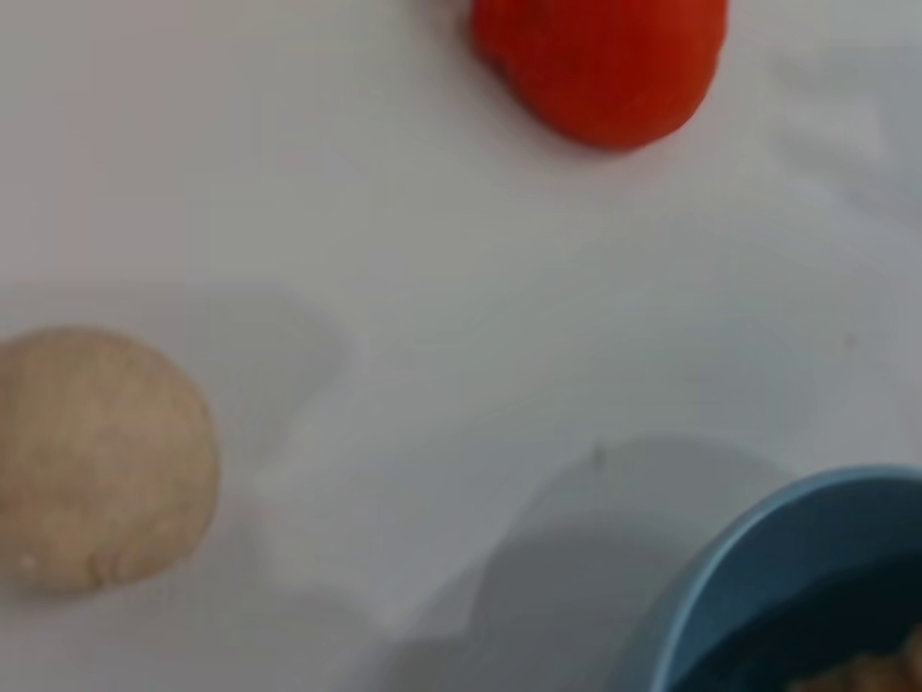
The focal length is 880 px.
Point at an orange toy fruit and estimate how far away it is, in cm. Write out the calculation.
Pixel: (615, 72)
Edge pixels: (503, 74), (713, 74)
Size in pixels = 713 - 503 = 210 px
Physical size ≈ 6.9 cm
Distance from the camera = focal length · physical size / size in pixels = 880 · 6.9 / 210 = 28.9 cm
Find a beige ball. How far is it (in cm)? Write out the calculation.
Pixel: (107, 431)
Edge pixels: (109, 333), (109, 584)
Size in pixels = 584 - 333 = 251 px
Physical size ≈ 5.4 cm
Distance from the camera = focal length · physical size / size in pixels = 880 · 5.4 / 251 = 18.9 cm
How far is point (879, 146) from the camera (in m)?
0.347
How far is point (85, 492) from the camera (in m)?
0.179
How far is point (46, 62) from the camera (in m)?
0.263
